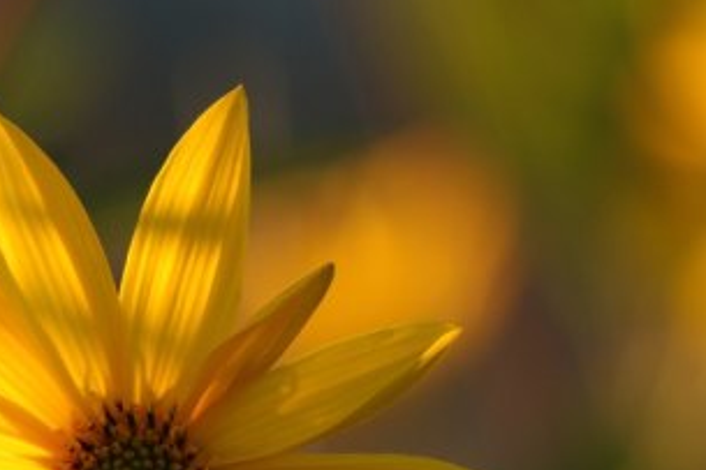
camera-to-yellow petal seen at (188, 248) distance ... 314 millimetres.
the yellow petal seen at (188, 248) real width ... 11 millimetres.
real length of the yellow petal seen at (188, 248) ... 31 millimetres.
